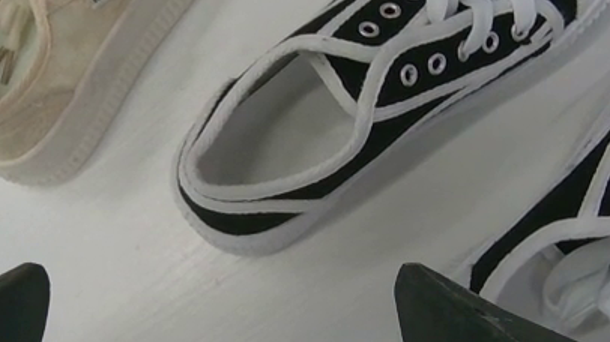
Which direction, left or right, would a camera pan that heads toward the black-and-white shoe at (460, 2)? -> Right
If a tag for the gripper must sit beside it facing the black-and-white shoe at (460, 2), should it go on the gripper's left or right side? -> Right
The beige shoe at (39, 48) never gets reached by a sideways scan starting at the image centre if the scan goes which way, left or right? -> Right
If the camera were rotated 180 degrees about its viewing axis, would the beige shoe at (39, 48) appear to the right of the gripper? -> Yes
